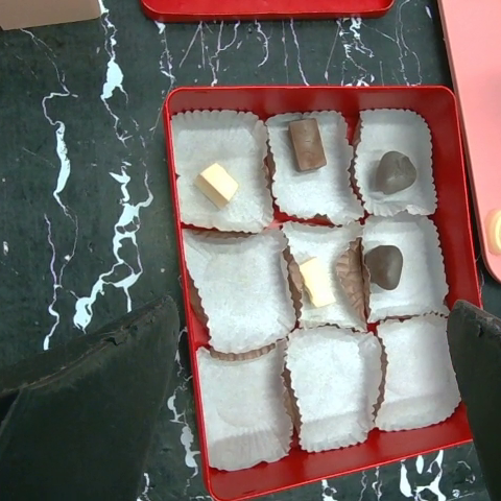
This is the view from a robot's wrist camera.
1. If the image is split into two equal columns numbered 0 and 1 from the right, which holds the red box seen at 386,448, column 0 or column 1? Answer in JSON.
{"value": "column 0"}
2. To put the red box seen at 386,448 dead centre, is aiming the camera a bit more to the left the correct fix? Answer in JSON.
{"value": "no"}
